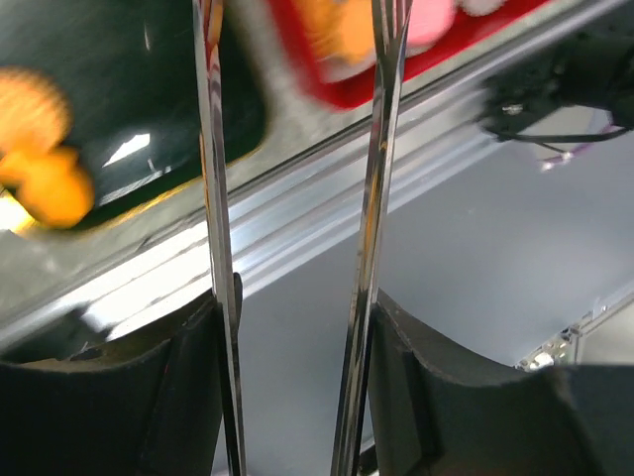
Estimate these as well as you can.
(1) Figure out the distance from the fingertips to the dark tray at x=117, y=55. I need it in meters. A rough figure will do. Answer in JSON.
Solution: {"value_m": 0.20}
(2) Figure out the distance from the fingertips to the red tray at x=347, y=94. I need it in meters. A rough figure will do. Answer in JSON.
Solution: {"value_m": 0.17}
